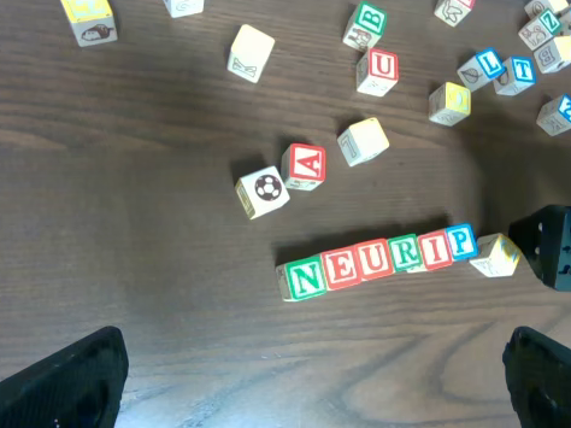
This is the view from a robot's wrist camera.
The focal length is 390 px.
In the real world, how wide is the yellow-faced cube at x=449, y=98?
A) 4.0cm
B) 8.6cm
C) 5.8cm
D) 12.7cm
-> A
